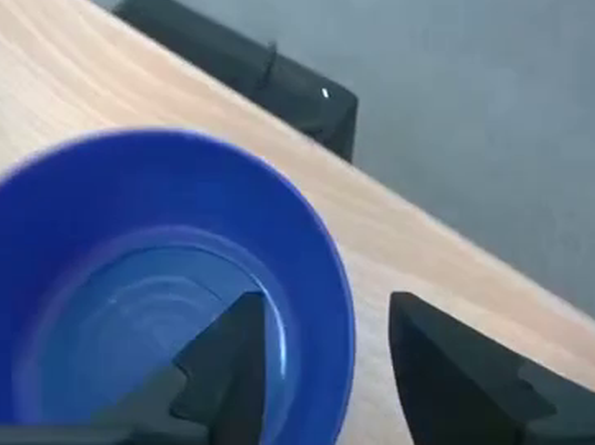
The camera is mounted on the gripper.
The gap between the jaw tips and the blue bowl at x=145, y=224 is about 9.2 centimeters.
